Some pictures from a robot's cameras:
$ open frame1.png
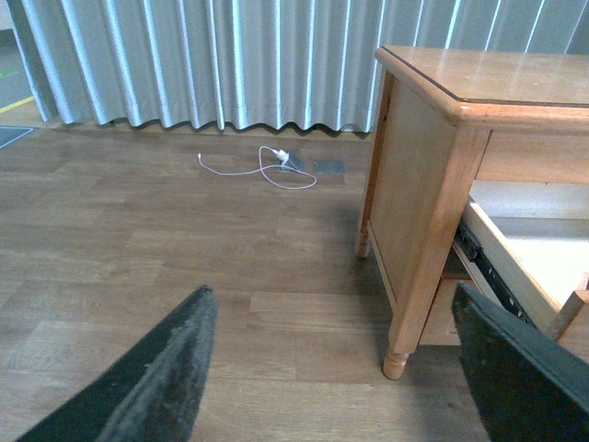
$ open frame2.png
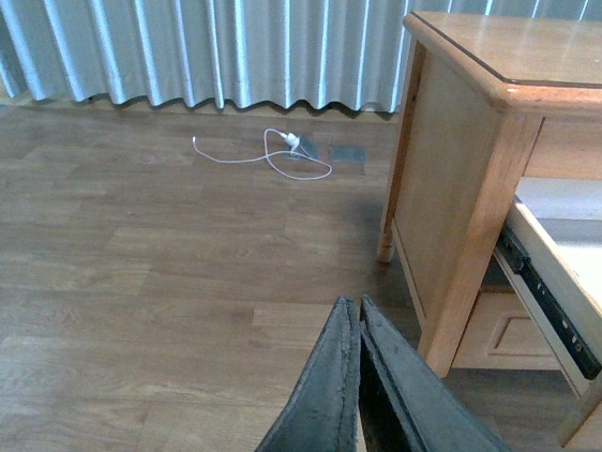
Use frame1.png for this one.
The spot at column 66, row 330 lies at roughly seventy-five centimetres from the camera.
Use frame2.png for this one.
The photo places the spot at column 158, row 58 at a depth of one hundred fifty-six centimetres.
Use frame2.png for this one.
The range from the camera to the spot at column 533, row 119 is thirty-seven centimetres.
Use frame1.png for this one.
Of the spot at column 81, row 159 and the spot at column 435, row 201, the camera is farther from the spot at column 81, row 159.
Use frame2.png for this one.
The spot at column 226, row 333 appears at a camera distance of seventy-eight centimetres.
